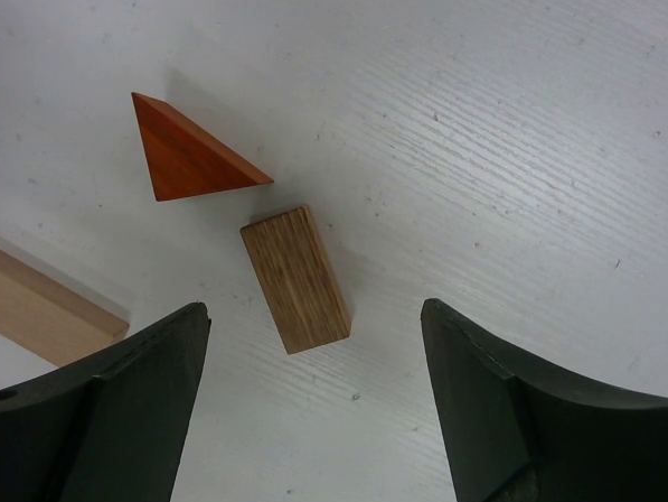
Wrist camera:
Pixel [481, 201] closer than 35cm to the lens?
Yes
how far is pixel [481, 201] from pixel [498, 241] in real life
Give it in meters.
0.019m
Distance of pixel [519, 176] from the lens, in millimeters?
184mm
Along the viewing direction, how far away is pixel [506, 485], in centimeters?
7.9cm
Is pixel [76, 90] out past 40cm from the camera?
No
